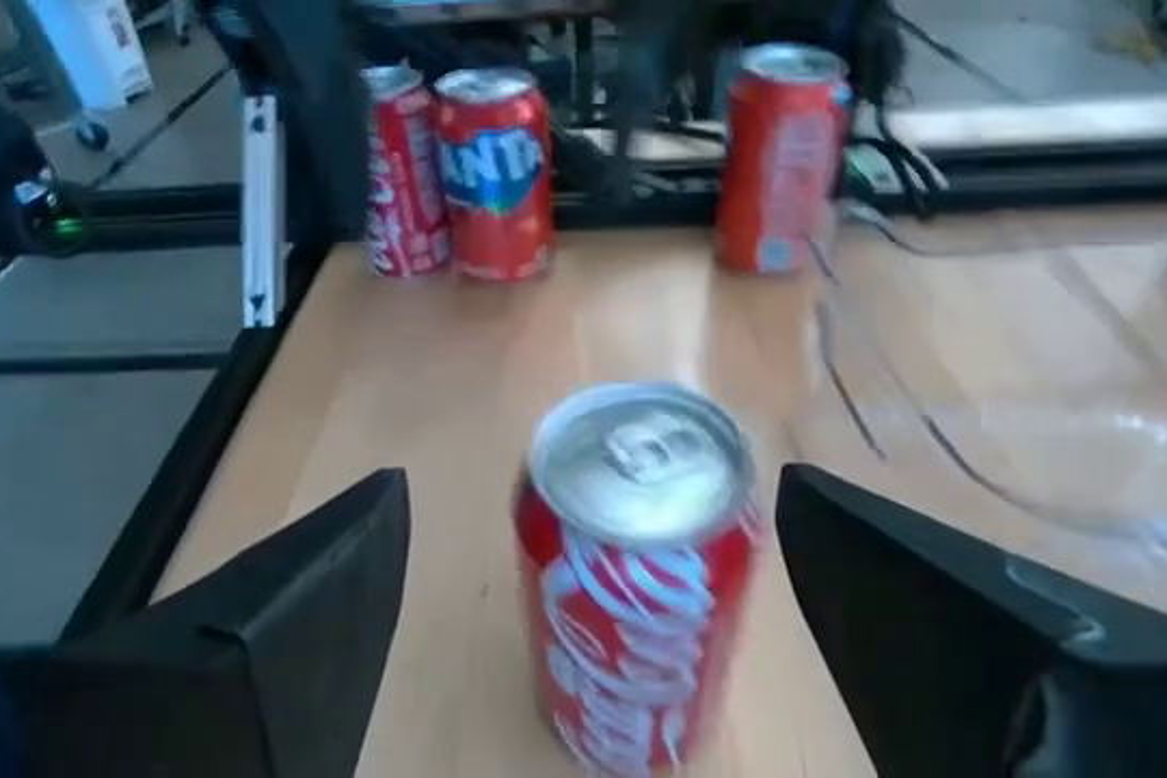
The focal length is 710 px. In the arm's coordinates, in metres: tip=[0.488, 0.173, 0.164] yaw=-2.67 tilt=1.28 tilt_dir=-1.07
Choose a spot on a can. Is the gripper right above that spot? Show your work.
Can: at (640, 567)
Going straight down, the gripper lands: below the picture
Error right in the picture ≈ 0.010 m
Error up in the picture ≈ 0.023 m
Picture right, in the arm's axes = (cos(yaw), sin(yaw)) = (cos(-2.67), sin(-2.67)) = (-0.891, -0.454)
Picture up, in the arm's axes = (-sin(yaw), cos(yaw)) = (0.454, -0.891)
Move = error right × picture right + error up × picture up = 0.010 × (-0.891, -0.454) + 0.023 × (0.454, -0.891) = (0.002, -0.025) m
Goal = tip + move = (0.488, 0.173) + (0.002, -0.025) = (0.490, 0.148) m
Length of the move = √(0.002² + (-0.025)²) = 0.025 m
Lined up (within 0.02 m)? 0.025 ≥ 0.02, so no
